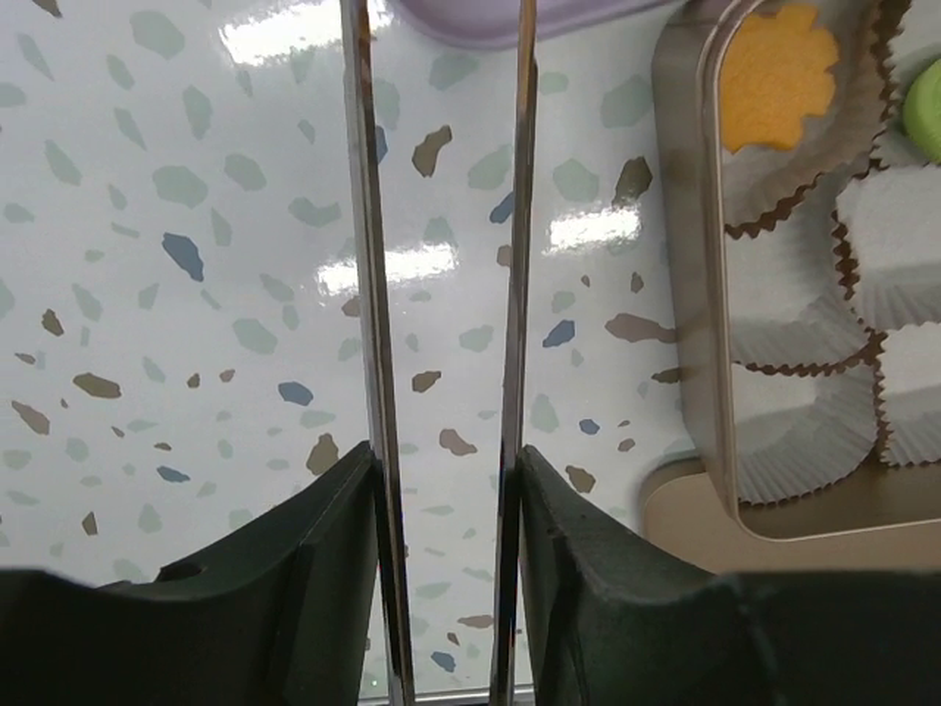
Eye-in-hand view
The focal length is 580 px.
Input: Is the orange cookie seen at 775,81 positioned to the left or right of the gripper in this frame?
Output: right
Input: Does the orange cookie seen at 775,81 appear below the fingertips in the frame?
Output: no
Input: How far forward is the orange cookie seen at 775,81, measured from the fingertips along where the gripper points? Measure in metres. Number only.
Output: 0.10
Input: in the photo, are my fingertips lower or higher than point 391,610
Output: higher
